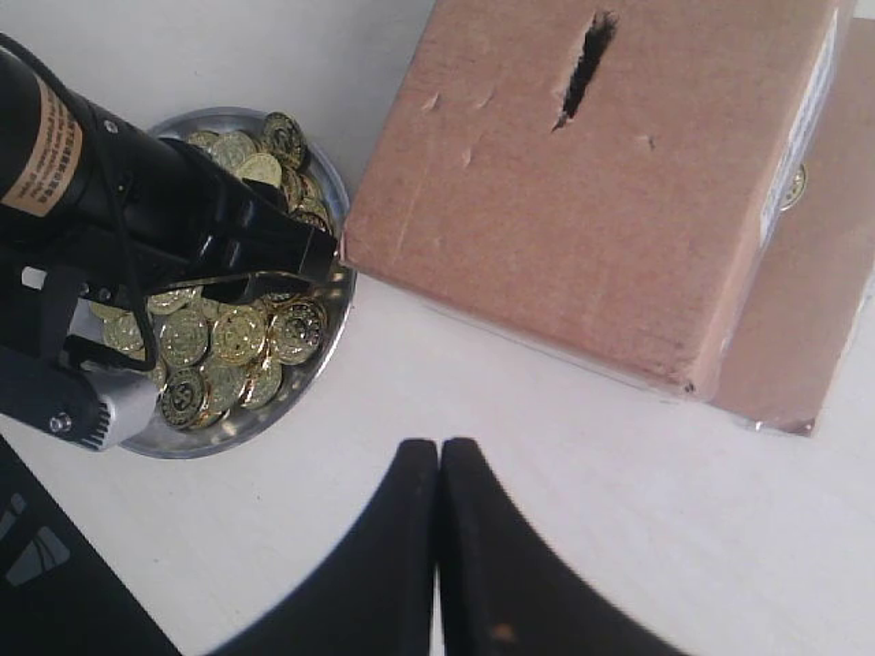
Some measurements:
If the robot picked up the silver plate located at x=159, y=440, which horizontal direction would it need to carry it to reach the brown cardboard box located at x=603, y=235?
right
For the coin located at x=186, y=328 to end up at the brown cardboard box located at x=603, y=235, does it shift right or left?
right
If the gripper moves 5 cm forward, will its fingertips overshoot the brown cardboard box located at x=603, y=235?
no
